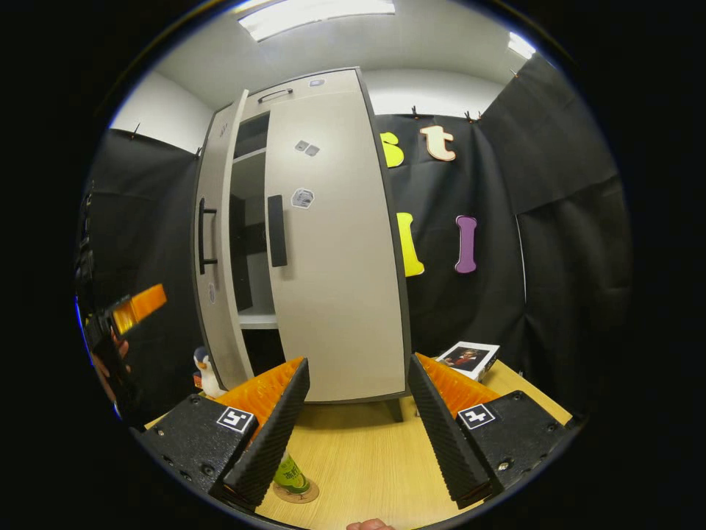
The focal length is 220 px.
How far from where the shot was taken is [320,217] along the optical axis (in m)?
0.374

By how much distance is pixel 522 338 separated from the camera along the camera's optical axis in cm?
82.7

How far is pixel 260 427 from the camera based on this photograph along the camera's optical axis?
62mm

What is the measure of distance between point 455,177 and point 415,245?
1.403 ft

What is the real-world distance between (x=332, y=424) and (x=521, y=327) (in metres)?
1.017

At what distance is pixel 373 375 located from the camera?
35.2 centimetres

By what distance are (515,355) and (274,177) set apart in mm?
1340

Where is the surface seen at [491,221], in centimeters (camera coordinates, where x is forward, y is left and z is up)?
(84.2, -62.7, 24.1)

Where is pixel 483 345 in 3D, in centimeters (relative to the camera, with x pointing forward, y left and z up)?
(52.5, -38.6, -25.8)

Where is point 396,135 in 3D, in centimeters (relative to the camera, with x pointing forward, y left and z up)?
(83.6, -20.1, 69.2)

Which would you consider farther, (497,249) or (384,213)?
(497,249)

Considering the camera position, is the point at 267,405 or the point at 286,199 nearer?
the point at 267,405

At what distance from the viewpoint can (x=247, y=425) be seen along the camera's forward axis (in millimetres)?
55

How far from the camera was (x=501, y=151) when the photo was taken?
2.504 feet

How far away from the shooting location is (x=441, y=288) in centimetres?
86.7

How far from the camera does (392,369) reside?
0.352m

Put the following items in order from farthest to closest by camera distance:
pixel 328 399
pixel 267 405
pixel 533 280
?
pixel 533 280 → pixel 328 399 → pixel 267 405

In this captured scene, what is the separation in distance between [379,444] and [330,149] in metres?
0.693

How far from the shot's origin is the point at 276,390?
0.317 ft

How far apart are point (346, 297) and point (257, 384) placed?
26.9cm

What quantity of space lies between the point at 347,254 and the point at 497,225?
33.17 inches

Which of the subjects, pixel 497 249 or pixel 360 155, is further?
pixel 497 249

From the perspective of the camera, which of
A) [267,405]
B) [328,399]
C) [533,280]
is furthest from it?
[533,280]
